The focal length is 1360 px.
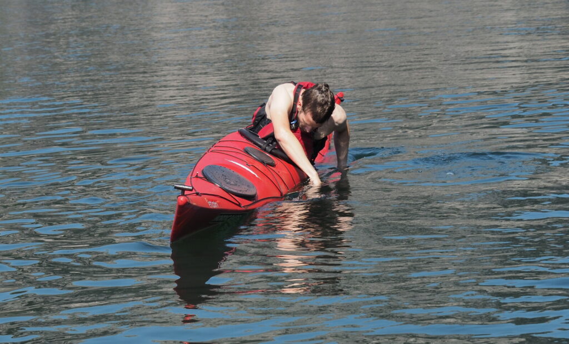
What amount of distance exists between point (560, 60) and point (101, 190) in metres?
18.6

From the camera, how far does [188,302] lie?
1045cm

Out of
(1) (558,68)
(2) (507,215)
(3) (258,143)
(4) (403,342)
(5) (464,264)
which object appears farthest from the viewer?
(1) (558,68)

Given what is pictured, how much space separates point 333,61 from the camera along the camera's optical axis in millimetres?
39062

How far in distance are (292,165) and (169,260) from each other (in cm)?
432

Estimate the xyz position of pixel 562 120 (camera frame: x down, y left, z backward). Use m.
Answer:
(-0.81, -4.38, -21.44)

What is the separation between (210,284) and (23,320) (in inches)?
67.6

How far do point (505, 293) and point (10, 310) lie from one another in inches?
148

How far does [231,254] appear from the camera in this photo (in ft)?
41.3

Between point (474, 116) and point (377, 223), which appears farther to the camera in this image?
point (474, 116)

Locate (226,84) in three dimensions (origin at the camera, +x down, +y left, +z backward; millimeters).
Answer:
(-2149, 1417, -33562)

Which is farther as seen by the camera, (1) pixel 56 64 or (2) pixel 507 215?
(1) pixel 56 64

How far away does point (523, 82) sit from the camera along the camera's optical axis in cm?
2858

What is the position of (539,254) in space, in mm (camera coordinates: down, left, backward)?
(684, -2110, -11258)

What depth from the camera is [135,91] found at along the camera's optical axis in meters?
33.2

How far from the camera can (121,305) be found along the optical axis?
1043cm

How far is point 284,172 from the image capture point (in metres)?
16.1

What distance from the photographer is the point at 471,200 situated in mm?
14578

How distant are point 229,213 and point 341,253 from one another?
2.51m

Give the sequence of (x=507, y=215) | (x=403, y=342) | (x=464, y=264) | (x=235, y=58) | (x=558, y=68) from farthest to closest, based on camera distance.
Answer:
(x=235, y=58) → (x=558, y=68) → (x=507, y=215) → (x=464, y=264) → (x=403, y=342)

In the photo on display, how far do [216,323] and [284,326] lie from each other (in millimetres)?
521

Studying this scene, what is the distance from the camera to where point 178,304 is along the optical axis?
1035 centimetres

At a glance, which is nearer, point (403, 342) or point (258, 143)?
point (403, 342)
